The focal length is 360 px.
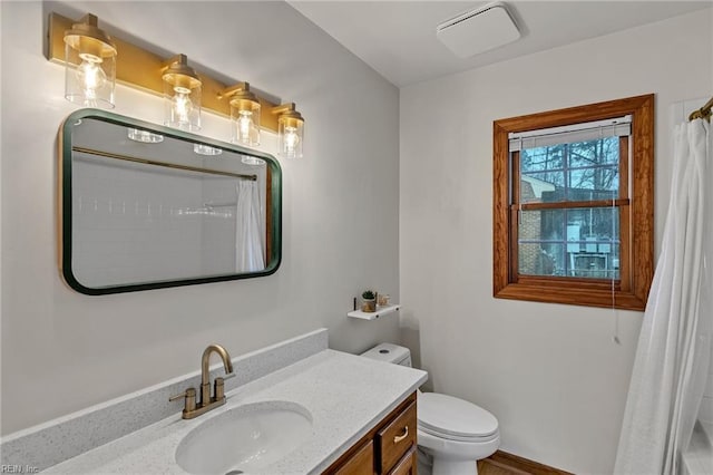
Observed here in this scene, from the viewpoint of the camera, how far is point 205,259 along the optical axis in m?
1.33

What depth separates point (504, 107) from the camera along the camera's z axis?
225cm

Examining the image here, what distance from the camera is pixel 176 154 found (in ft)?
4.08

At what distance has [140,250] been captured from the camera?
44.7 inches

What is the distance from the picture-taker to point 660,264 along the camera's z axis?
170 centimetres

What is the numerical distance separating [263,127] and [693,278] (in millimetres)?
1970

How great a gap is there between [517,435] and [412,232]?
1.41 metres

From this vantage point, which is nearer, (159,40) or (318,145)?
(159,40)

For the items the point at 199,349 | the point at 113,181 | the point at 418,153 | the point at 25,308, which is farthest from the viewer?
the point at 418,153

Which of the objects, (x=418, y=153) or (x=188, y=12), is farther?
(x=418, y=153)

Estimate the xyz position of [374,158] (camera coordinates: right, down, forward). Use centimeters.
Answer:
(12, -50, 232)

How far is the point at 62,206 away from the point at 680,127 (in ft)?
7.99

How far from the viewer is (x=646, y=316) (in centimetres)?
175

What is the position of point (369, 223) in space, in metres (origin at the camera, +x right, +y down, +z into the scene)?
(0.08, -0.09, 2.26)

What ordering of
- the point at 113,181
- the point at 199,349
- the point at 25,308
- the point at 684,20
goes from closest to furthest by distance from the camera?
the point at 25,308
the point at 113,181
the point at 199,349
the point at 684,20

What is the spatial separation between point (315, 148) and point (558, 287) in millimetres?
1606

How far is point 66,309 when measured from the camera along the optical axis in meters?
0.97

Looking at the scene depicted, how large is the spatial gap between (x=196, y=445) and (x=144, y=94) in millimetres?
1089

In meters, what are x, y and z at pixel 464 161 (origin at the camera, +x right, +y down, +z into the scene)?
(0.70, -0.50, 2.36)

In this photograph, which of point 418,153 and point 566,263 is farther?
point 418,153

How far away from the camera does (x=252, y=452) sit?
1221mm

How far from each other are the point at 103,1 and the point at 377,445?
1.59 metres

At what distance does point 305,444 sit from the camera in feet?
3.28
